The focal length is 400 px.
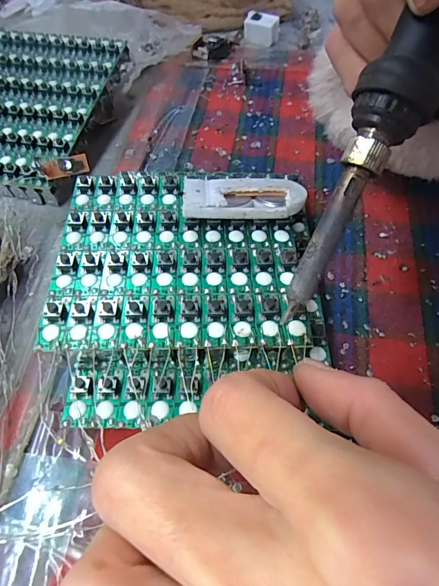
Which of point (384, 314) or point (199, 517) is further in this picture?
point (384, 314)

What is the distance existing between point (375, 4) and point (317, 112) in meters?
0.121

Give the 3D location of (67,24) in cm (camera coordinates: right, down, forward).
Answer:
(-10.0, -17.7, 26.4)

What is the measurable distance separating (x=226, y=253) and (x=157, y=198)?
0.043 metres

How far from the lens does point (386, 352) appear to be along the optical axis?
16.6 cm

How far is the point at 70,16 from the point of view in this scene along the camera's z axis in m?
0.261

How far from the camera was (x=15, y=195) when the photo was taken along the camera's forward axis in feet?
0.729

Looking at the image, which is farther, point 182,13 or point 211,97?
point 182,13

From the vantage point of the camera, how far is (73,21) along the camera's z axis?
0.859 feet

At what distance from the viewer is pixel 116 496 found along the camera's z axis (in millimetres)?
78

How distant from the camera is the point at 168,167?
0.768ft

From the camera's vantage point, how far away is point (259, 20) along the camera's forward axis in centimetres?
32.2

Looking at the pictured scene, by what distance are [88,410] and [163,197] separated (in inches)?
3.69

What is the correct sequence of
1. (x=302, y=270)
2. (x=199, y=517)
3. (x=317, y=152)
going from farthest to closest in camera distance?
(x=317, y=152) > (x=302, y=270) > (x=199, y=517)

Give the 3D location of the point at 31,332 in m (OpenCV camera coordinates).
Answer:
(-0.082, 0.017, 0.173)

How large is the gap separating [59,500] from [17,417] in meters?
0.035

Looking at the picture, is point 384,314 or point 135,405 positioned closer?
point 135,405

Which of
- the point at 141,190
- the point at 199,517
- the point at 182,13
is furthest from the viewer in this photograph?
the point at 182,13

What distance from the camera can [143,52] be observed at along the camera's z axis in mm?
271

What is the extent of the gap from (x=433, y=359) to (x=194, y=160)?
0.541 ft

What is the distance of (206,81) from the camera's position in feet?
0.958

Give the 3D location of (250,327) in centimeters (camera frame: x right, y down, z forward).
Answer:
(1.1, 1.2, 14.0)

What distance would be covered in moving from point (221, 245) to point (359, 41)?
8.6cm
